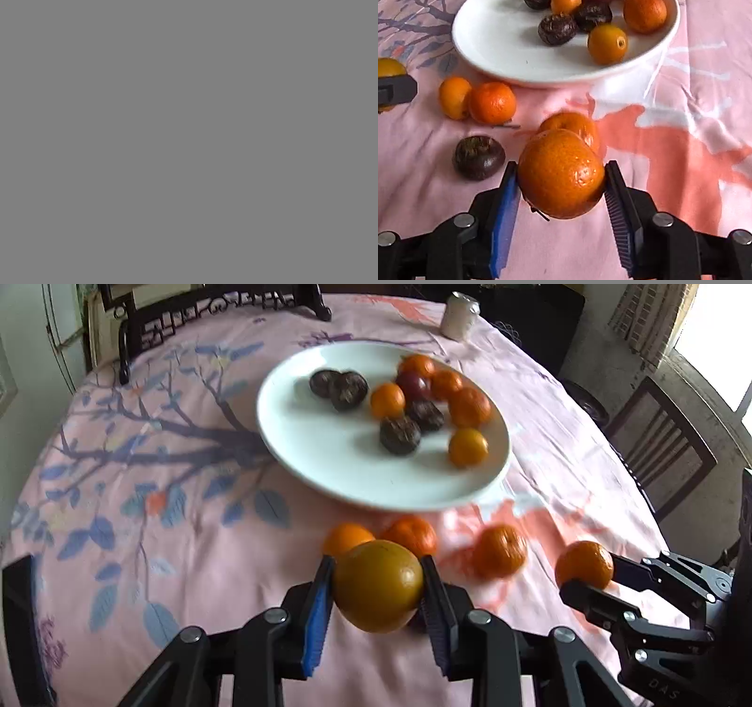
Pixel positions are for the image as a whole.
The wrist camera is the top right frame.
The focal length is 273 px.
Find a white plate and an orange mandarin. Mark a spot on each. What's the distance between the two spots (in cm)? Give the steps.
White plate: pixel (487, 42), depth: about 29.3 cm
Orange mandarin: pixel (560, 179), depth: about 9.9 cm
Gap across the image: about 12.7 cm
Depth gap = 29.3 - 9.9 = 19.4 cm
Total distance = sqrt(gap across the image^2 + depth gap^2) = sqrt(12.7^2 + 19.4^2) = 23.2 cm
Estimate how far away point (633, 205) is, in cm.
8.3
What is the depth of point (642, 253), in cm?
6.6
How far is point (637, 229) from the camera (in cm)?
7.1
